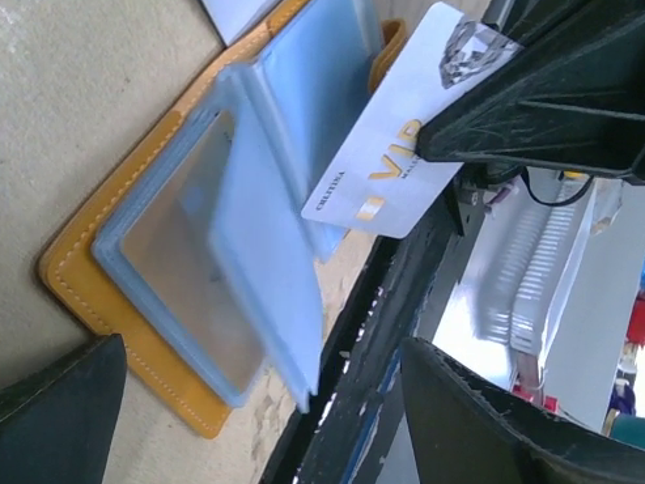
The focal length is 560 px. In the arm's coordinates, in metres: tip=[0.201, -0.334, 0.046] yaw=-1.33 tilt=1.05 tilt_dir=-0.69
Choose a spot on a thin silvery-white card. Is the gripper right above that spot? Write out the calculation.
Thin silvery-white card: pixel (380, 187)
Going straight down, the gripper lands at: (181, 320)
Offset right in the picture ≈ 0.086 m
Offset up in the picture ≈ 0.029 m
Picture right, in the arm's axes = (cos(yaw), sin(yaw)) = (cos(-1.33), sin(-1.33)) = (0.238, -0.971)
Picture up, in the arm's axes = (-sin(yaw), cos(yaw)) = (0.971, 0.238)
Move = offset right * picture right + offset up * picture up = 0.086 * (0.238, -0.971) + 0.029 * (0.971, 0.238) = (0.049, -0.077) m
Target = tip + move = (0.201, -0.334) + (0.049, -0.077) = (0.250, -0.411) m
Distance to move = sqrt(0.049^2 + (-0.077)^2) = 0.091 m
Lined up (within 0.02 m)? 0.091 >= 0.02, so no
